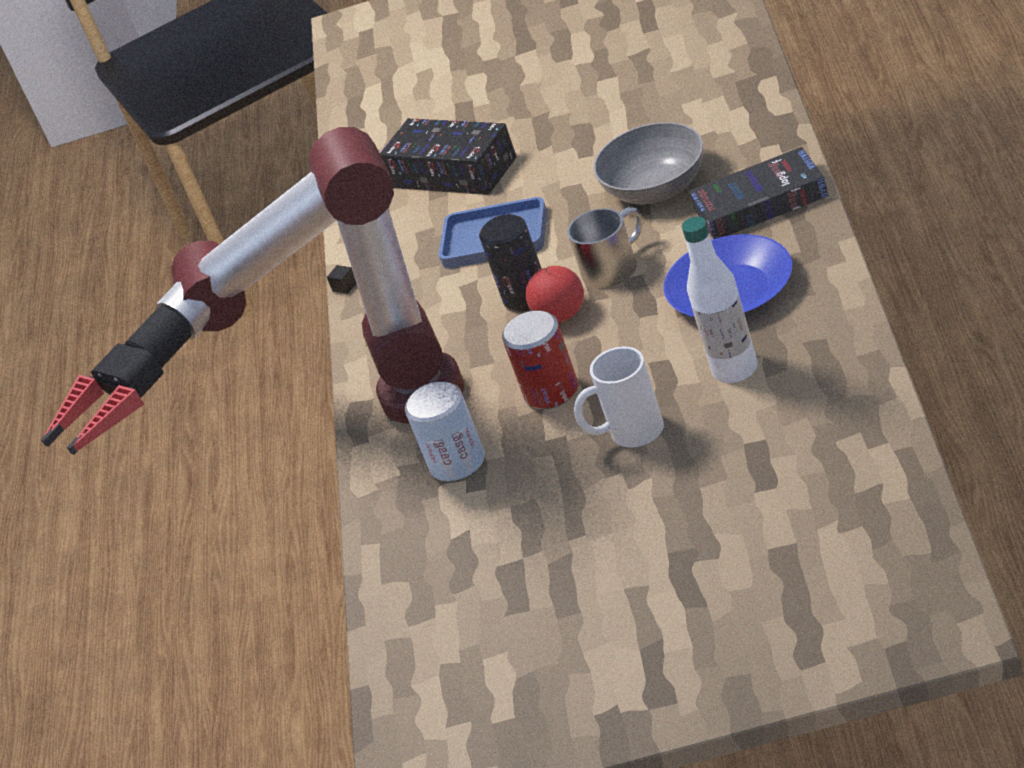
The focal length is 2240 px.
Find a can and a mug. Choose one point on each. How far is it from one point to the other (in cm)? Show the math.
Can: pixel (540, 359), depth ≈ 282.9 cm
Mug: pixel (622, 398), depth ≈ 273.2 cm
Difference in the image plane ≈ 11.0 cm
Depth difference = 282.9 - 273.2 = 9.7 cm
Total distance = sqrt(difference in the image plane^2 + depth difference^2) = sqrt(11.0^2 + 9.7^2) = 14.7 cm
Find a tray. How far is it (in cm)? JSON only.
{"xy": [468, 225], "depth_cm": 324.7}
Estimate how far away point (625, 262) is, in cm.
303.4
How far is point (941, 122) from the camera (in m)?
4.387
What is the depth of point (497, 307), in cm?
308.2
